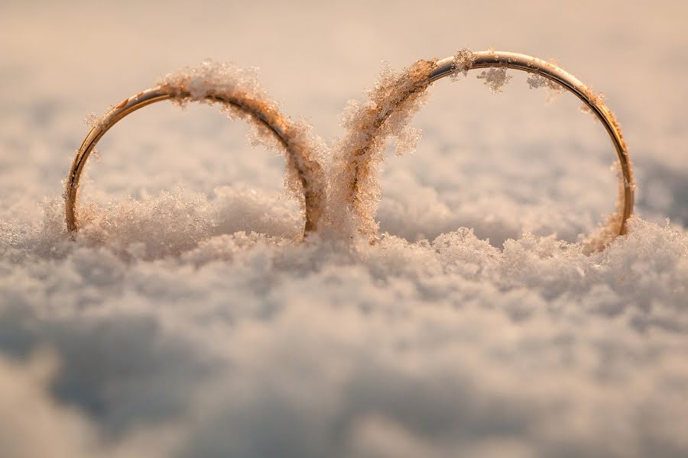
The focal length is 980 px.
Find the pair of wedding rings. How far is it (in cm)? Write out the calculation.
Pixel: (313, 169)
Endpoints: (84, 142), (615, 123)
Size in pixels = sqrt((615 - 84)^2 + (142 - 123)^2) = 531 px
Real size: about 3.9 cm
Depth = focal length * real size / size in pixels = 980 * 3.9 / 531 = 7.2 cm
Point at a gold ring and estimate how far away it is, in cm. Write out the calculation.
Pixel: (404, 107)
Endpoints: (354, 127), (622, 137)
Size in pixels = sqrt((622 - 354)^2 + (137 - 127)^2) = 268 px
Real size: about 2.0 cm
Depth = focal length * real size / size in pixels = 980 * 2.0 / 268 = 7.3 cm
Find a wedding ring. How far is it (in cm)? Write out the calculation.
Pixel: (229, 100)
Endpoints: (85, 139), (319, 164)
Size in pixels = sqrt((319 - 85)^2 + (164 - 139)^2) = 235 px
Real size: about 1.7 cm
Depth = focal length * real size / size in pixels = 980 * 1.7 / 235 = 7.1 cm
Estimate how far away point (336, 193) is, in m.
0.07
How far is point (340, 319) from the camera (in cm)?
6.3
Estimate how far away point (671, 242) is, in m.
0.07
